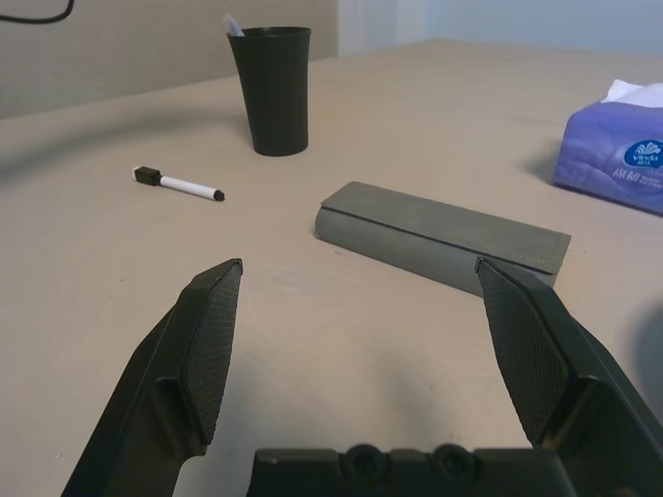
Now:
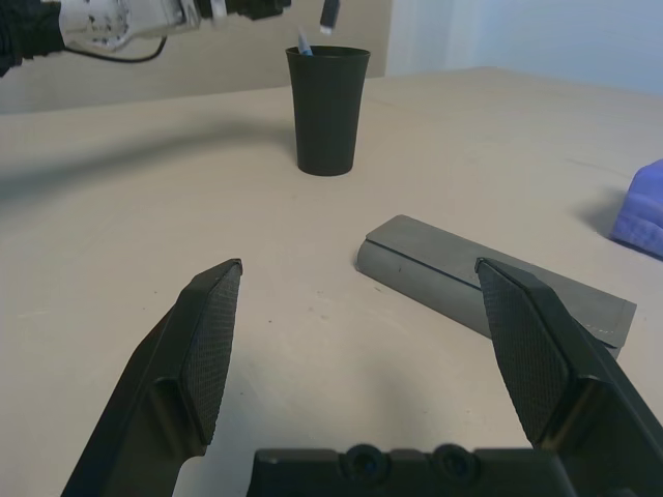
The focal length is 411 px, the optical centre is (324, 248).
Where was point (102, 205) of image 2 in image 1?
[57, 206]
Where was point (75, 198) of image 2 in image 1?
[28, 202]
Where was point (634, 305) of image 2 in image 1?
[569, 236]
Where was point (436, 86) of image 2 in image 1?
[386, 61]
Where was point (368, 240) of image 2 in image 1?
[324, 207]
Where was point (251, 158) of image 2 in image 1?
[206, 147]
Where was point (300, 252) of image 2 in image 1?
[261, 227]
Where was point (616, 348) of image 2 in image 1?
[553, 274]
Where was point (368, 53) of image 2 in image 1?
[308, 30]
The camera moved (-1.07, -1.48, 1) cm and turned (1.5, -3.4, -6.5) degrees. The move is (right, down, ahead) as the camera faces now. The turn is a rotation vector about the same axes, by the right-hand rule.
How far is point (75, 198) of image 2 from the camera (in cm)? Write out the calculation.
Same point in image 1: (28, 202)
Lens distortion: small
Without the rotation = (28, 202) rotated by (-1.5, 3.4, 6.5) degrees = (71, 184)
Disparity in y = 184 - 198 = -14 px
Pixels from centre = 184 - 248 = -64 px
Depth = (focal length * move down - pixels from centre * move ahead) / disparity = (411 * (-1.48) - (-64) * 1) / (-14) = (-608.28 - (-64)) / (-14) = -544.28 / (-14) = 38.9 cm
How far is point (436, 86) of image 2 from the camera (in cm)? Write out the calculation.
Same point in image 1: (386, 61)
Lens distortion: small
Without the rotation = (386, 61) rotated by (-1.5, 3.4, 6.5) degrees = (431, 81)
Disparity in x = 431 - 436 = -5 px, too small to triangulate
Estimated depth ≈ 90.3 cm
